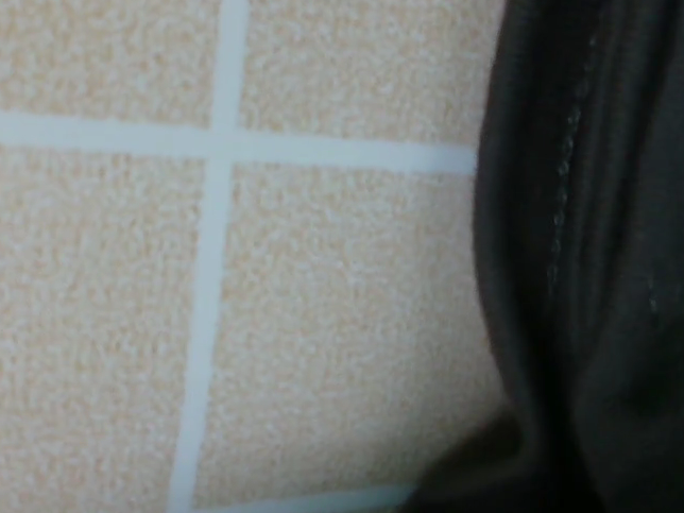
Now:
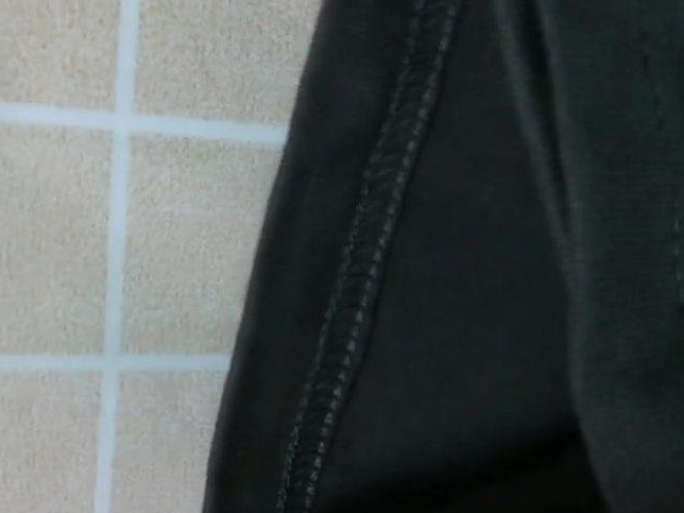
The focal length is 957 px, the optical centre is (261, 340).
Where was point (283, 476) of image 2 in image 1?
moved
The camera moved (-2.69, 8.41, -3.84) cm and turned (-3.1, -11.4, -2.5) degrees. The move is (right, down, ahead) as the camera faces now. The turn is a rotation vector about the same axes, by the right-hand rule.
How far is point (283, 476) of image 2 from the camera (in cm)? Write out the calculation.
Same point in image 1: it moved, so can't triangulate
Depth ≈ 13.5 cm
